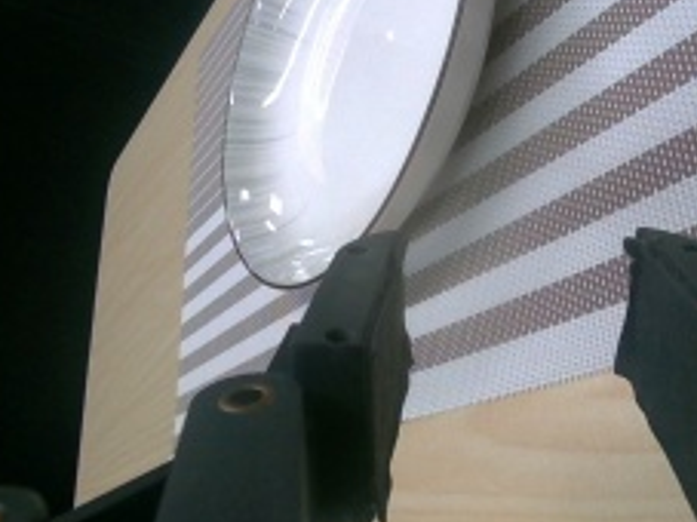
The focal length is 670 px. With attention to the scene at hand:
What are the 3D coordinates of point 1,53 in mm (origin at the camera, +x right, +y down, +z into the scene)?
(-663, -405, 1397)

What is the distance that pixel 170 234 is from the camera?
1.627ft

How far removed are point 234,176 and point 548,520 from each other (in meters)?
0.206

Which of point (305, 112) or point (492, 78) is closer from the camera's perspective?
point (492, 78)

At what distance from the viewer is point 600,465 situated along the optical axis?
155mm

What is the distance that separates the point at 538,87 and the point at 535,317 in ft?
0.224

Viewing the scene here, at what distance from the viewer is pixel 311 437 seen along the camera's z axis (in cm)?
7.8

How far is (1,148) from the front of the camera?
141.7cm

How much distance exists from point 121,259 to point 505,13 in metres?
0.474

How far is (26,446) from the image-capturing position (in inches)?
50.74

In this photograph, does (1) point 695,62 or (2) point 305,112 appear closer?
(1) point 695,62

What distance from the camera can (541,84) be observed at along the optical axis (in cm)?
18.9

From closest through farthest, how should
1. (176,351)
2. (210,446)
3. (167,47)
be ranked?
(210,446) → (176,351) → (167,47)

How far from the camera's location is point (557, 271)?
0.174 meters

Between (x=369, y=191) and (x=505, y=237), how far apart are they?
80 millimetres

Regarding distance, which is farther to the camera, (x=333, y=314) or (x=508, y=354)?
(x=508, y=354)

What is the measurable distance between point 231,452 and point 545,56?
0.163 metres

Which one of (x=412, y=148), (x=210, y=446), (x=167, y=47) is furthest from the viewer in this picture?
(x=167, y=47)

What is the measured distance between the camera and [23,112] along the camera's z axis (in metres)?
1.466

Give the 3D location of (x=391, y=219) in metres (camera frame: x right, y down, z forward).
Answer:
(0.013, -0.012, 0.200)

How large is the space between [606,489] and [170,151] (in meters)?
0.446

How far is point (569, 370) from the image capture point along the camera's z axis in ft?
0.547

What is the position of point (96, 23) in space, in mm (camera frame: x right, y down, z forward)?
(-489, -472, 1390)
